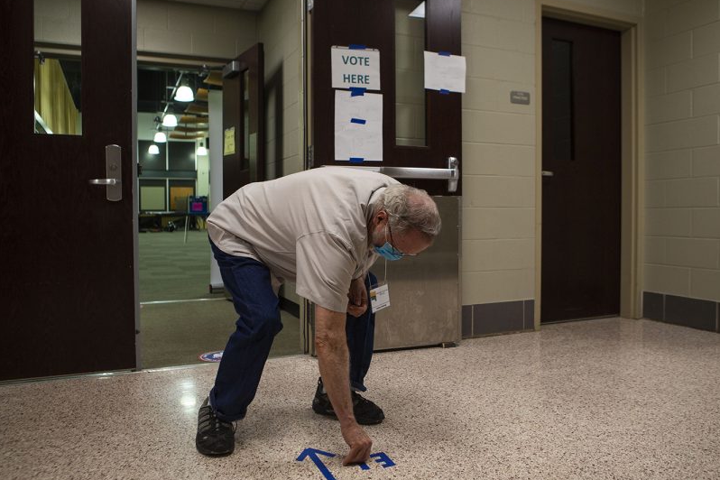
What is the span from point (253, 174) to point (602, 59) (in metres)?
2.70

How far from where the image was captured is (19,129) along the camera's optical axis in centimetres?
229

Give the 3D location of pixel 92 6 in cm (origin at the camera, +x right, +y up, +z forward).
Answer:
(-115, 101, 237)

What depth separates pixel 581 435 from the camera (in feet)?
5.85

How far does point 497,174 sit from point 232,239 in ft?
6.46

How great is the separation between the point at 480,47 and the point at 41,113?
89.9 inches

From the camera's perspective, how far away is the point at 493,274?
3.24 m

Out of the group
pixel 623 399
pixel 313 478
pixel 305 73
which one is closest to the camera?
pixel 313 478

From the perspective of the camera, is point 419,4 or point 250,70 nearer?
point 419,4

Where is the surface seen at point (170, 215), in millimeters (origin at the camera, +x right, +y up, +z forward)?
(-5371, 710, 15701)

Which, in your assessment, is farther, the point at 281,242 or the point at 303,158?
the point at 303,158

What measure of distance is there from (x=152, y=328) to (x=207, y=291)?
5.22ft

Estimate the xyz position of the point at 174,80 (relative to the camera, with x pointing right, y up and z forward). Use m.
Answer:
(-3.70, 3.18, 10.97)

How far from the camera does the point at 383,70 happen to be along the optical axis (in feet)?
9.23

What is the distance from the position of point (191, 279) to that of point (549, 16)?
4.27 metres

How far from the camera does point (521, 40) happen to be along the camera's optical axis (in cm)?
327

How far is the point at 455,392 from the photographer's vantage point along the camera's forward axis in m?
2.22

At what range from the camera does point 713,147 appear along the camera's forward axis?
3315 mm

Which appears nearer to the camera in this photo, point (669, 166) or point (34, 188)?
point (34, 188)

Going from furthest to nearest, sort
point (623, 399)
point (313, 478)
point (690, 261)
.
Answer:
point (690, 261), point (623, 399), point (313, 478)

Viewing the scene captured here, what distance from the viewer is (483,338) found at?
3.18 metres

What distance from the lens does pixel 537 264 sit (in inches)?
132

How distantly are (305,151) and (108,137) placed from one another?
2.92 feet
